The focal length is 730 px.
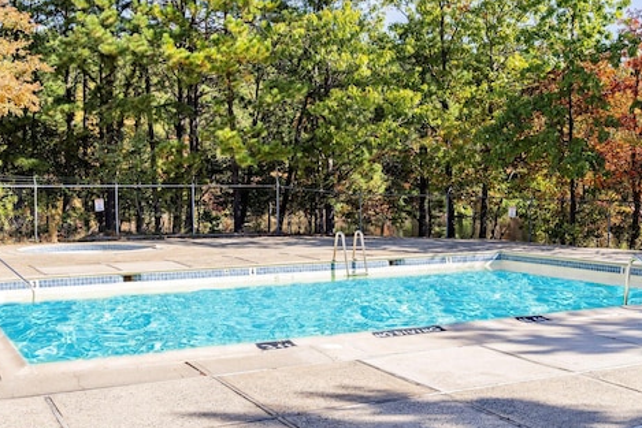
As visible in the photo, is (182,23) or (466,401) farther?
(182,23)

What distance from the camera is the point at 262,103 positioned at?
2170cm

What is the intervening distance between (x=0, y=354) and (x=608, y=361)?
514cm

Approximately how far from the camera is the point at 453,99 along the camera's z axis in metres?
22.8

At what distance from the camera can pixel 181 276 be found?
42.0 feet

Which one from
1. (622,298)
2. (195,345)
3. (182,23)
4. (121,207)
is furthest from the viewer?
(121,207)

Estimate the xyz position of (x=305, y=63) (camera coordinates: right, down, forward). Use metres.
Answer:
(-0.45, -4.54, 22.02)

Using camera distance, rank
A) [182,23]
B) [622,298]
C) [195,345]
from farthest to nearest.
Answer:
[182,23], [622,298], [195,345]

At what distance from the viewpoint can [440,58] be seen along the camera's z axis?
22.8m

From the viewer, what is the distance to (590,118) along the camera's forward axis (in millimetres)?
18589

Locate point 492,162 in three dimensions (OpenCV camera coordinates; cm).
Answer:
(447, -136, 1903)

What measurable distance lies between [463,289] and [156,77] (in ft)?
57.8

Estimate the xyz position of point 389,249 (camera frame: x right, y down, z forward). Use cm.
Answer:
(158, 82, 1684)

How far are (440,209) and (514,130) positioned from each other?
26.3ft

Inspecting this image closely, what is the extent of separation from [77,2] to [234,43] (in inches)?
201

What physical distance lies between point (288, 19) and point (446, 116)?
18.4 ft

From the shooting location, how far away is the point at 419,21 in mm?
22715

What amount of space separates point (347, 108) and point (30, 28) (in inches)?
358

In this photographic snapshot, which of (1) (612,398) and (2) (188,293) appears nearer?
(1) (612,398)

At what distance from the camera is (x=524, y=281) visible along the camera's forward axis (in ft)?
47.5

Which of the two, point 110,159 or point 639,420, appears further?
point 110,159

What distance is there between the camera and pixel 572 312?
8.41m

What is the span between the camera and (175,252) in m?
16.3
